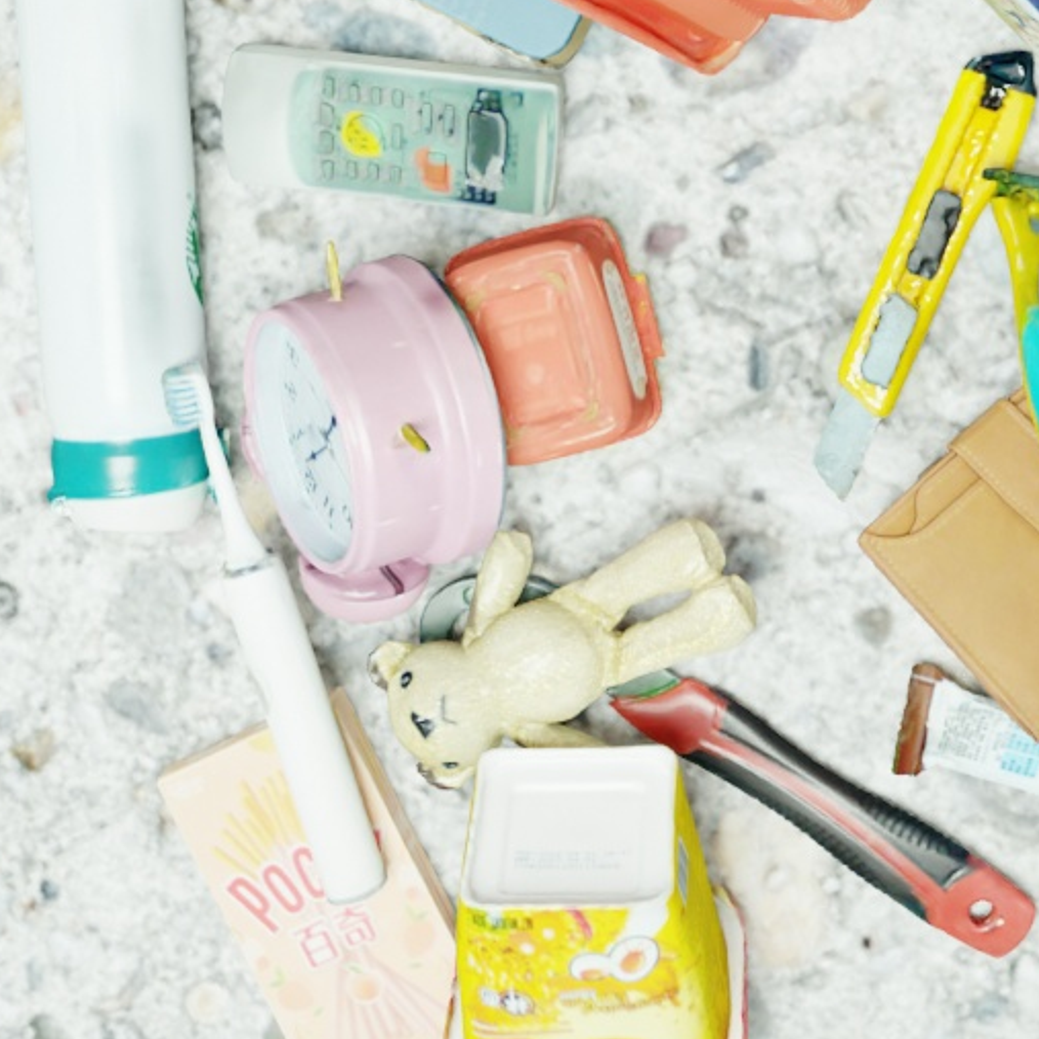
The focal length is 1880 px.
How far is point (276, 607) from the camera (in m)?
0.721
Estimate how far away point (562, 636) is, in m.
0.686
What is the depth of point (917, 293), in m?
0.724
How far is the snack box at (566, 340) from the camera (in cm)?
71.9
